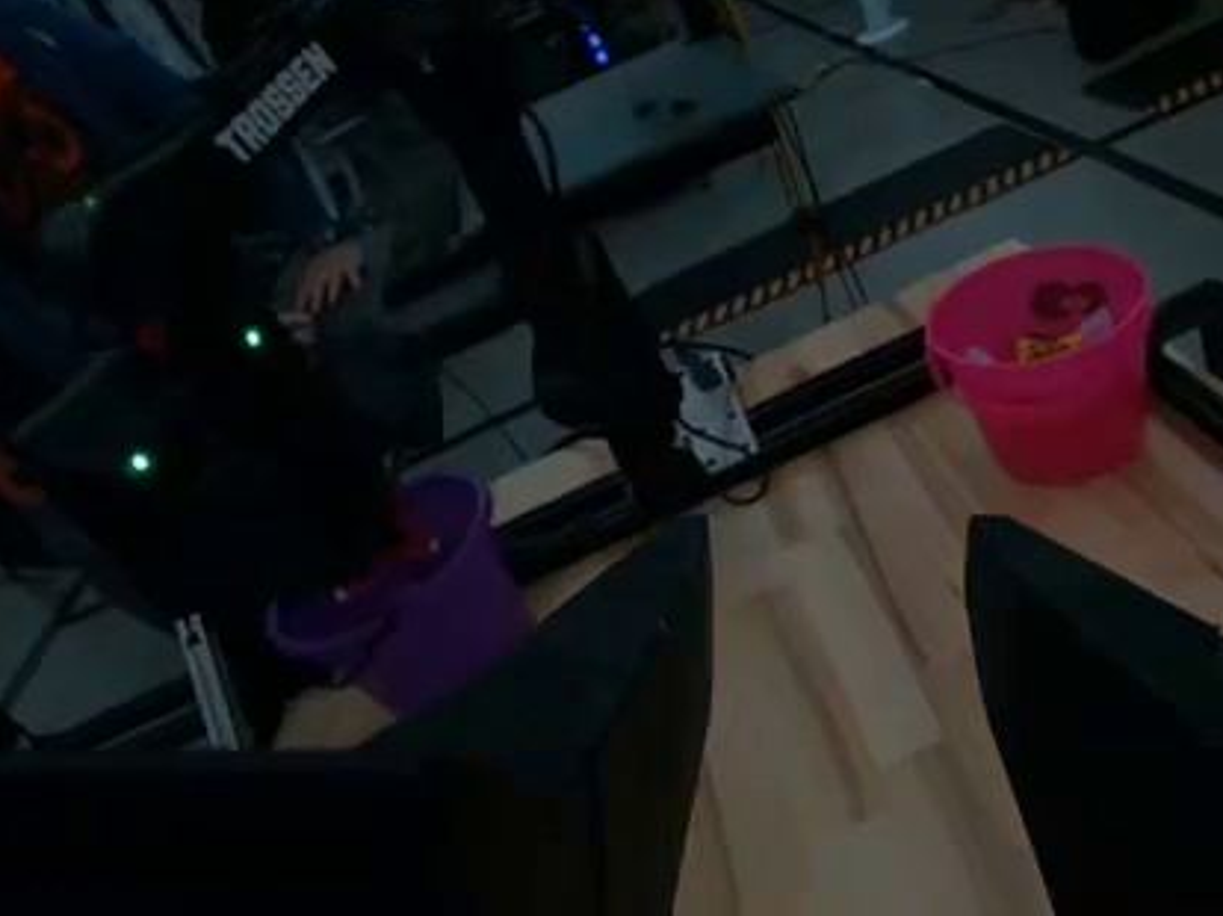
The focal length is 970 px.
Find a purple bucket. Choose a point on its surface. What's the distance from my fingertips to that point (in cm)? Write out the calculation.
Where the fingertips would meet: at (851, 554), depth ~ 10.9 cm
Purple bucket: at (412, 636), depth ~ 60.8 cm
Ahead = object depth - fingertip depth = 60.8 - 10.9 = 49.9 cm
Right of the fingertips ~ -22.9 cm
Down from the fingertips ~ 13.8 cm
Straight-line distance = sqrt(ahead**2 + right**2 + down**2) = sqrt(49.9**2 + (-22.9)**2 + 13.8**2) = 56.6 cm
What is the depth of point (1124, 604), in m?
0.081
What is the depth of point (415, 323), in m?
1.223
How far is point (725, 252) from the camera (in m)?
3.342
